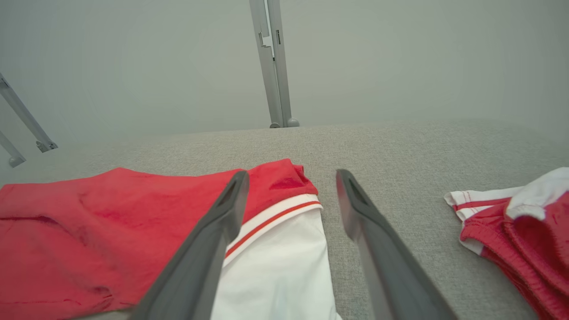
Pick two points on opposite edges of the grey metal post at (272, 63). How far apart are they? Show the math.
True size ≈ 7.3 cm
Edges: (260, 65), (285, 61)
Size in pixels = √((285 - 260)² + (65 - 61)²) = 25 px
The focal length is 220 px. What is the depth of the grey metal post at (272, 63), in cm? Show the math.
Depth = focal length · true size / size in pixels = 220 · 7.3 / 25 = 64.2 cm
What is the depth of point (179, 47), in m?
0.623
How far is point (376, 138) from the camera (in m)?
0.343
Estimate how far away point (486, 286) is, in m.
0.156
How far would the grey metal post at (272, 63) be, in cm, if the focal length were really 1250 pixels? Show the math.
Depth = focal length · true size / size in pixels = 1250 · 7.3 / 25 = 365.0 cm
